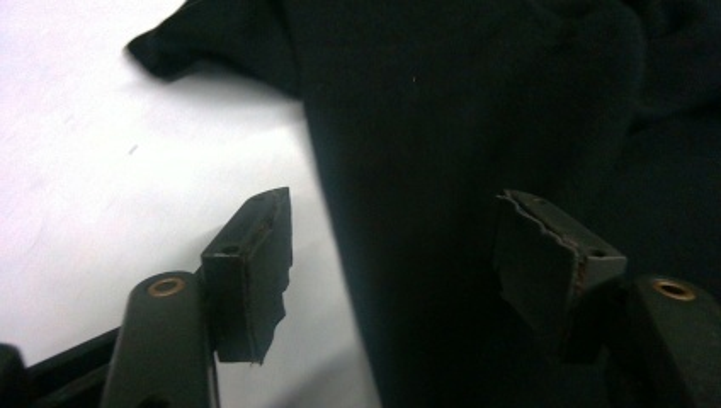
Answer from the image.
far object the point at [298, 371] vs the point at [208, 67]:
the point at [208, 67]
the point at [286, 39] distance to camera:
148 mm
the point at [230, 92] depth from viewpoint:
137 mm
the point at [21, 317] depth value:
94 mm
the point at [230, 92] / the point at [194, 116] distance:
16 mm
the point at [298, 371] to the point at [208, 67] straight line:
112 mm
depth separation the point at [541, 274] to the point at [194, 116]:
52 mm
